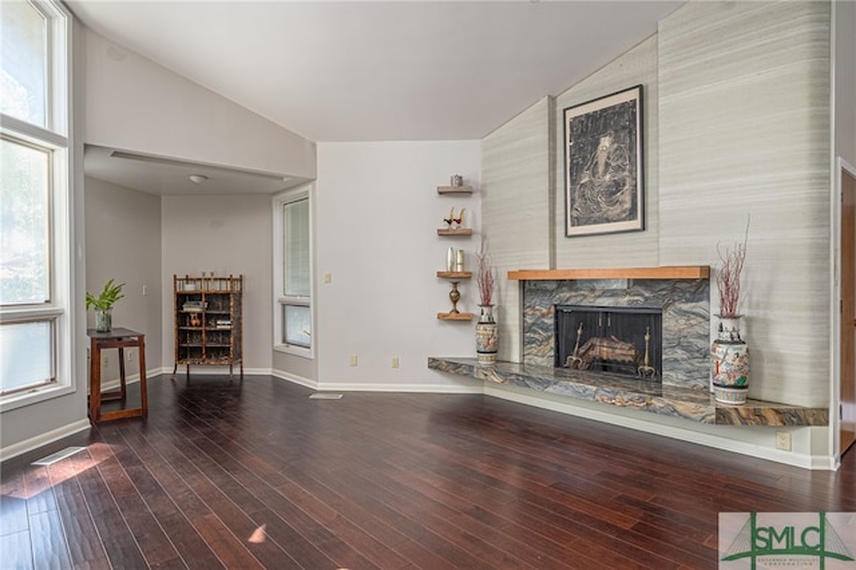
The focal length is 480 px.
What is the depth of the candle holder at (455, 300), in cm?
497.3
